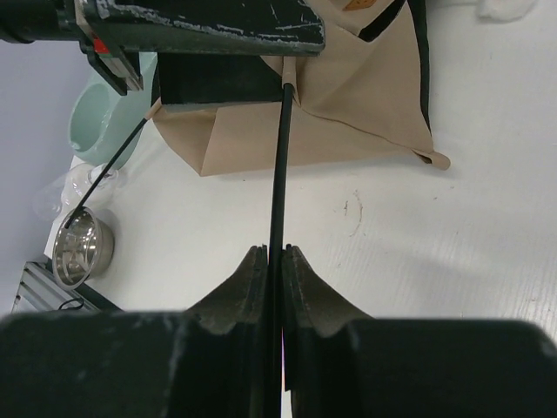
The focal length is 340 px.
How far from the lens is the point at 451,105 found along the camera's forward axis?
315 millimetres

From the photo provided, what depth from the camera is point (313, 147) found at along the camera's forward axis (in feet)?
1.042

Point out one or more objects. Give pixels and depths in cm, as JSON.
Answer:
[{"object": "tent", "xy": [348, 104], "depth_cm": 26.7}]

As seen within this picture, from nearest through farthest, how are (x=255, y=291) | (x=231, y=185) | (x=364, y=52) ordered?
(x=255, y=291) → (x=364, y=52) → (x=231, y=185)

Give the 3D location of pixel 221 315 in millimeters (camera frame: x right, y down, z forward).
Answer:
(-13, 22, 74)

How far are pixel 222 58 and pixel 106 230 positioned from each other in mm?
437

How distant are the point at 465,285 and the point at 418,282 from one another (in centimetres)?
3.7

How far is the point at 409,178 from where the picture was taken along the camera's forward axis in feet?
1.061

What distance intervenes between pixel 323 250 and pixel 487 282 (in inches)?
5.91

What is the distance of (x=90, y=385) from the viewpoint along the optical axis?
0.030 meters

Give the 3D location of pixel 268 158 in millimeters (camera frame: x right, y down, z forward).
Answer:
(-12, -59, 366)

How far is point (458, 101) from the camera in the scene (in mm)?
313

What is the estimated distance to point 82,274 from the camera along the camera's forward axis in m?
0.546

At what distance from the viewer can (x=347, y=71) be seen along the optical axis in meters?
0.233

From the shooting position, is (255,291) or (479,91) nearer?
(255,291)

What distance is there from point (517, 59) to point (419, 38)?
0.085 meters

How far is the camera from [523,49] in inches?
11.48

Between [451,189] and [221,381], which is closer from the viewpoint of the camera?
[221,381]
